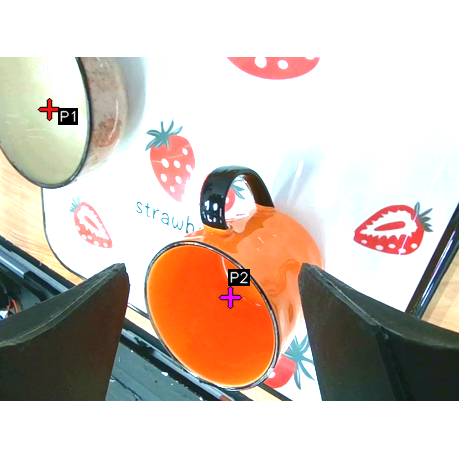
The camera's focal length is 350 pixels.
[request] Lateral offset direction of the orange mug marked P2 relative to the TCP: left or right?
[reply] right
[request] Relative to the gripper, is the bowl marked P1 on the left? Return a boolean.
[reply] True
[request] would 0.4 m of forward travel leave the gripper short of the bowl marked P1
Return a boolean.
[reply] False
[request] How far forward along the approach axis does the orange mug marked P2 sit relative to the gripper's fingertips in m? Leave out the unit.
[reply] 0.044
